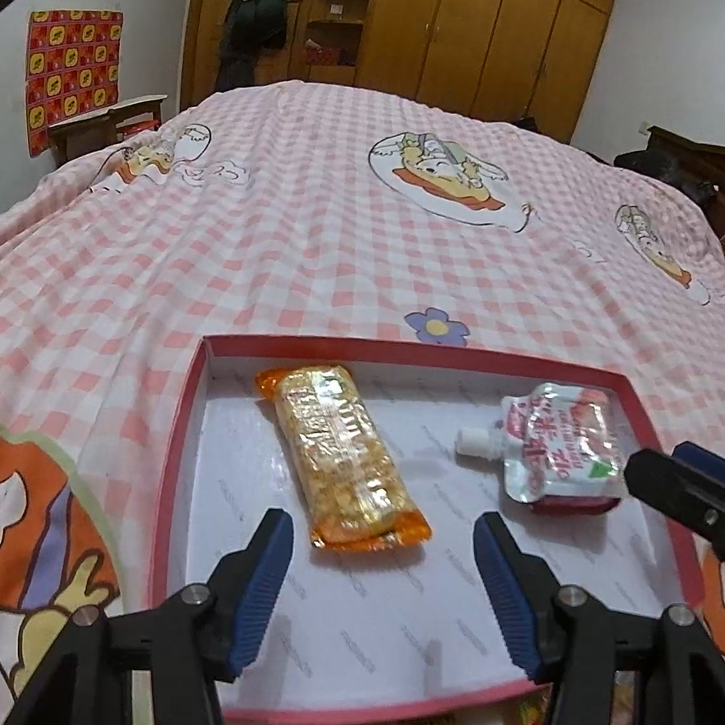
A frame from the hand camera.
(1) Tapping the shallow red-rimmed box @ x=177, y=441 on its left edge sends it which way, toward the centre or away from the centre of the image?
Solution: toward the centre
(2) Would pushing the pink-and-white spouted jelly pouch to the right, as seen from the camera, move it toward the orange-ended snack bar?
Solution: no
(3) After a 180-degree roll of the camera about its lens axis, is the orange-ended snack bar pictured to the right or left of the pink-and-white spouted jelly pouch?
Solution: right
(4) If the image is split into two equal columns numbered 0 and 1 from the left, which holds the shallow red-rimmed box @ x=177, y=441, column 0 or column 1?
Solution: column 0
